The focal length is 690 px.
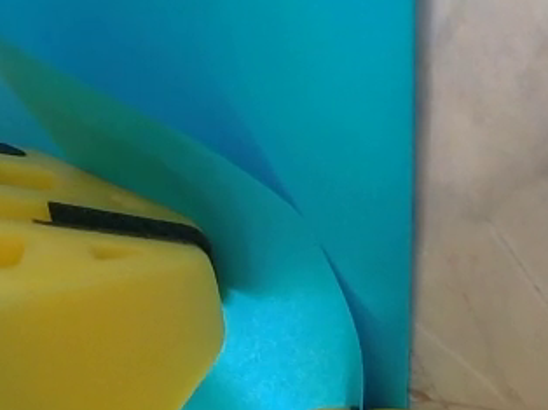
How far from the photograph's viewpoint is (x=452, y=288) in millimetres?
78

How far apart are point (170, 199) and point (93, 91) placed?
0.062 feet

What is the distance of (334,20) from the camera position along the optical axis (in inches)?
2.89

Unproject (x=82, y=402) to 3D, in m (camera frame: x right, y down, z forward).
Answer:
(-0.020, 0.020, 0.074)

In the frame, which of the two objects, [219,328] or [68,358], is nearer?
[68,358]

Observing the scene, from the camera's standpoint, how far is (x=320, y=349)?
9.0cm

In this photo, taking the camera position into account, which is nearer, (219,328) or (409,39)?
(409,39)

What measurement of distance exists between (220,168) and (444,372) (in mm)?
38

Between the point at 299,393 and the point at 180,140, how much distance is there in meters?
0.038

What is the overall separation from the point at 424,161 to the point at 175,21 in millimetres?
36

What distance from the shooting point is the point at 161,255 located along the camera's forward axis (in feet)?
0.276

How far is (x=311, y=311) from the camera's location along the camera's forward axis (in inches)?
3.51

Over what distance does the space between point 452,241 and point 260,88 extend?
0.029m

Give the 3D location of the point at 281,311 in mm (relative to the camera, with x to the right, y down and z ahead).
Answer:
(1, 14, 92)

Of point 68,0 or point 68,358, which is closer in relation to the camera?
point 68,358

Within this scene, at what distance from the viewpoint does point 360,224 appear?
3.17 inches

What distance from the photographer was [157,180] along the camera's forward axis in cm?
9.9

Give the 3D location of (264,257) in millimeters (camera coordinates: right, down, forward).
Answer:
(-1, 7, 91)

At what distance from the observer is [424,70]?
0.071 metres

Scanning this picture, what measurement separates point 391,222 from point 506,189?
0.014 meters

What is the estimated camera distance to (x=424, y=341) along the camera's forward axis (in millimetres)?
82
